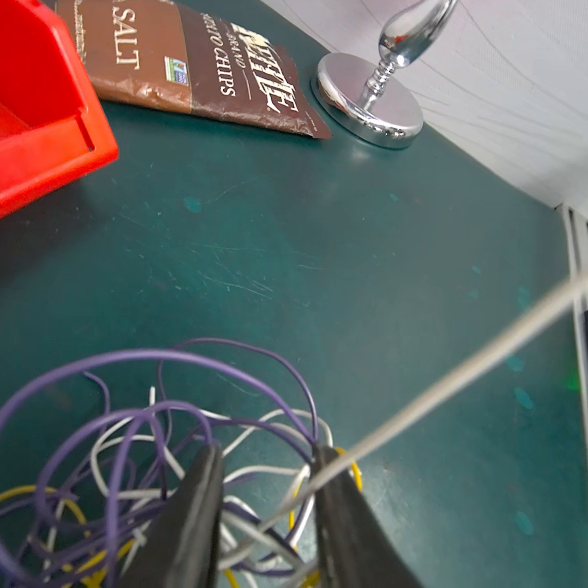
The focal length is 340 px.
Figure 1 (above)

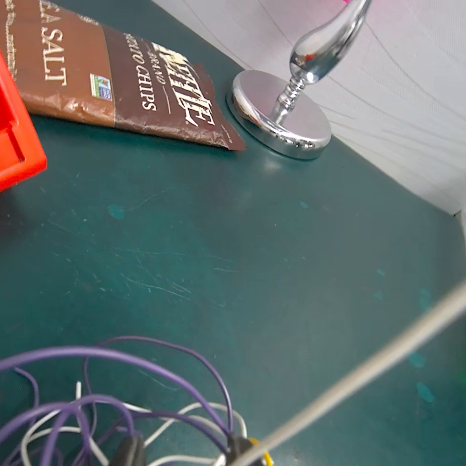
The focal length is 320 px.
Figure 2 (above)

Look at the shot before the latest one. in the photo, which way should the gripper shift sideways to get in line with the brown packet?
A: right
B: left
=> B
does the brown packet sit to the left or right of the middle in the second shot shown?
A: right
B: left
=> B
